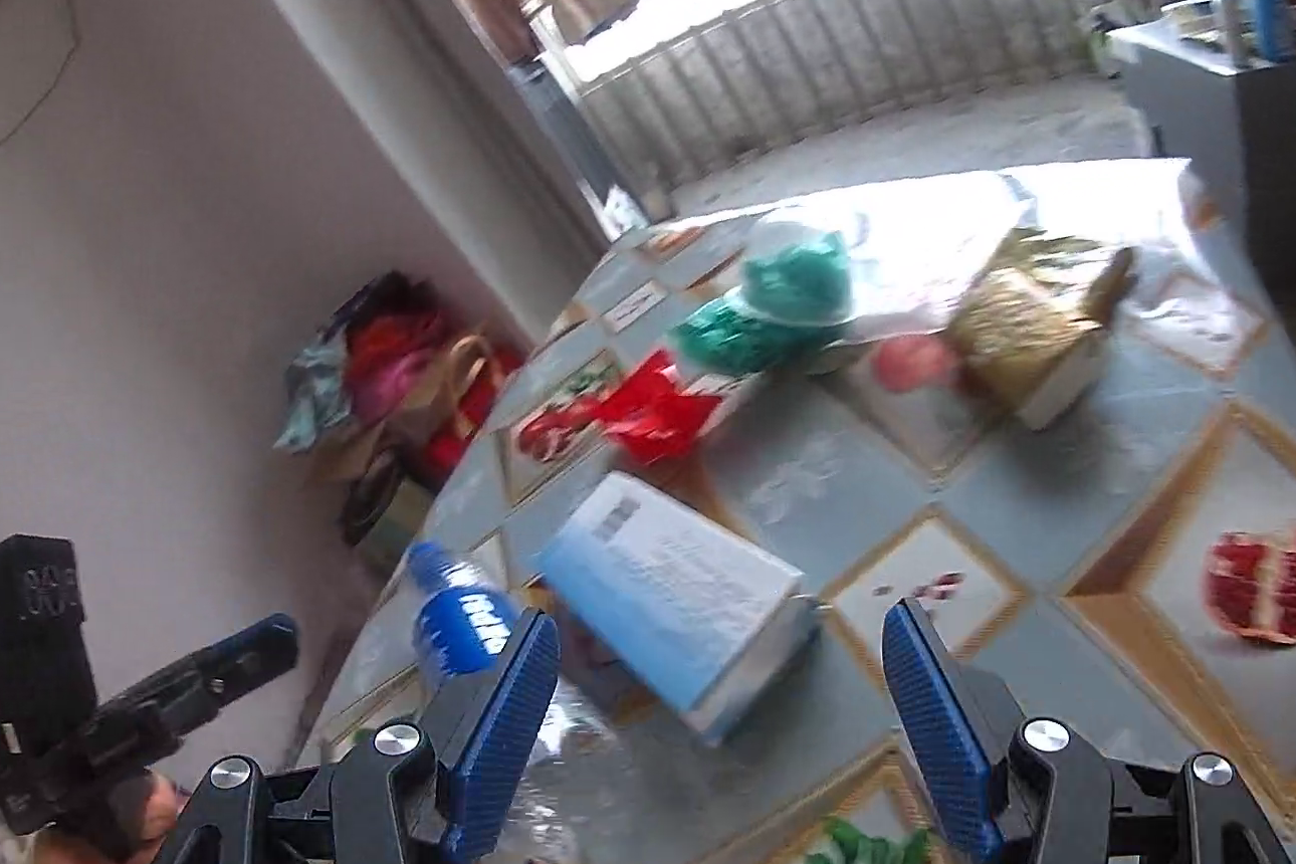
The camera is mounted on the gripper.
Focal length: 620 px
Quick one: in the image, is the bottle right of the light blue box at (681, 593) or left of it?
Answer:
Left.
From this view, does the light blue box at (681, 593) appear narrower than 3 cm?
Answer:
No.
